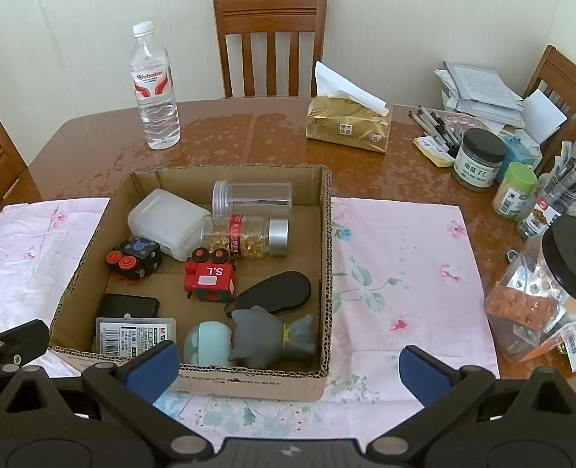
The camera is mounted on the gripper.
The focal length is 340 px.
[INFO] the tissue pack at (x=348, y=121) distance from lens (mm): 506
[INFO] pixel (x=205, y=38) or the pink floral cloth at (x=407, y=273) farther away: pixel (x=205, y=38)
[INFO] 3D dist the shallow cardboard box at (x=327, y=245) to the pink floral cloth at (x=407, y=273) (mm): 128
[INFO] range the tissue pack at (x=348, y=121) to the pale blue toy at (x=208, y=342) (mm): 385
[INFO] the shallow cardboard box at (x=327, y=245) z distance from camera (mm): 311
